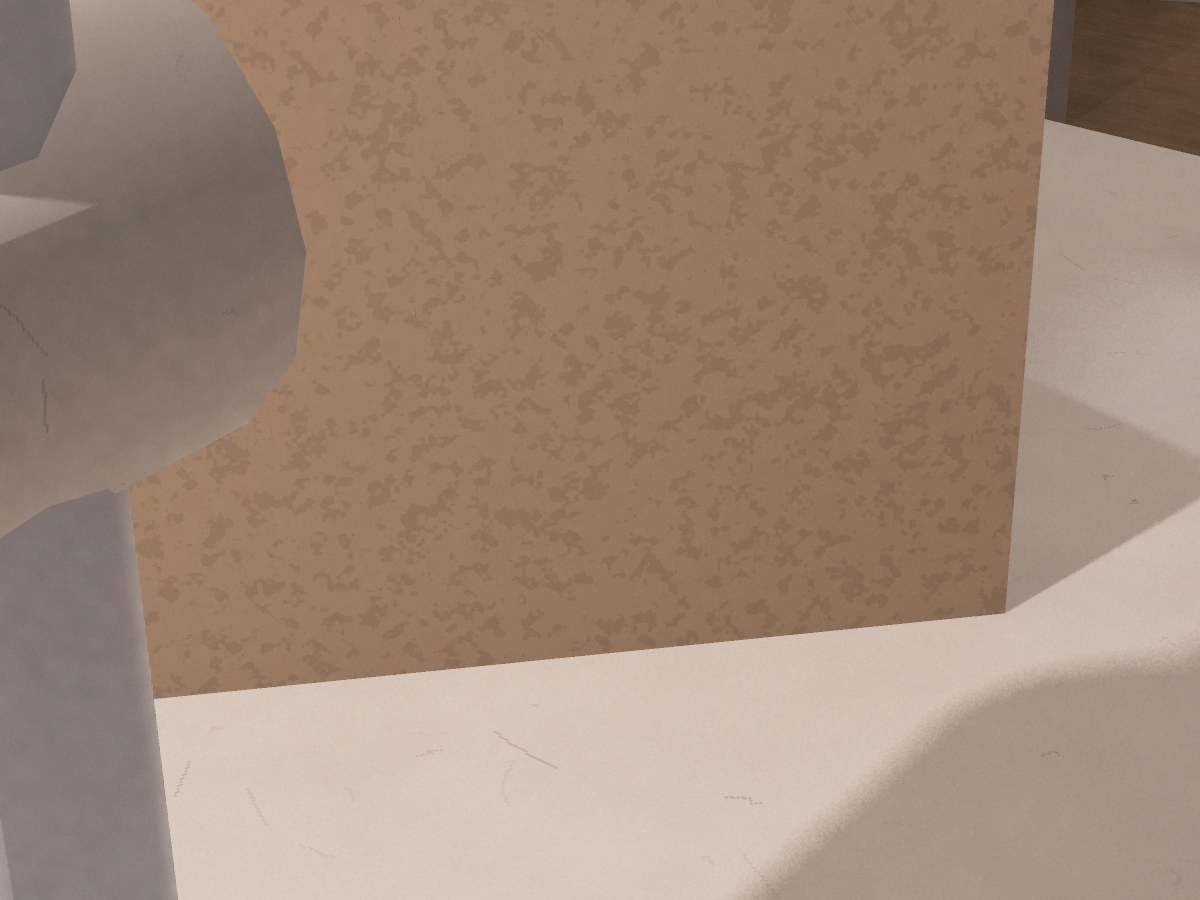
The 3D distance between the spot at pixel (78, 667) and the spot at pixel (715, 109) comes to 25 cm.
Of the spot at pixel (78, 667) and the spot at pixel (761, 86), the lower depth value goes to the spot at pixel (78, 667).
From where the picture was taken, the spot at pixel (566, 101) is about 49 cm away.
